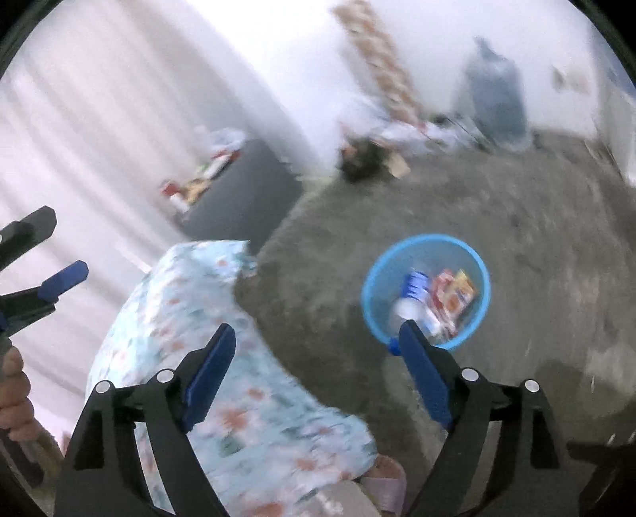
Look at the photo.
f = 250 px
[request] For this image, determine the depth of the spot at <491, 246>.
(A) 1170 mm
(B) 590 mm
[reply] B
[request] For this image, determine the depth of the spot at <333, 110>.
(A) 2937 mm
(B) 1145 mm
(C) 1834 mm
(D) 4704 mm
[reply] B
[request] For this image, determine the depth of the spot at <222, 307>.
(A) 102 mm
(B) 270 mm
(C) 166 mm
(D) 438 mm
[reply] D
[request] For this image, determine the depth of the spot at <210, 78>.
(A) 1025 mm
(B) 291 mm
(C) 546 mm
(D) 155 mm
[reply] A
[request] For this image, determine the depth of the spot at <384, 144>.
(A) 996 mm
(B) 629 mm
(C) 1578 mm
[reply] A
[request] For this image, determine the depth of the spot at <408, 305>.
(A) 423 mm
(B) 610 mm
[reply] A
